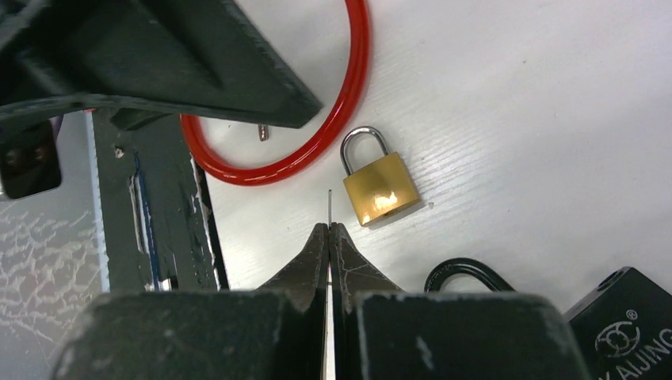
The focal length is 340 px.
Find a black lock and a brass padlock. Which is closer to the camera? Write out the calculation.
Black lock: pixel (619, 318), depth ≈ 13.0 cm
Brass padlock: pixel (381, 190), depth ≈ 19.4 cm
Depths: 13.0 < 19.4
Closer to the camera: black lock
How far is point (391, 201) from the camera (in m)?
0.19
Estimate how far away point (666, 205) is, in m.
0.15
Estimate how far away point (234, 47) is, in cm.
11.9
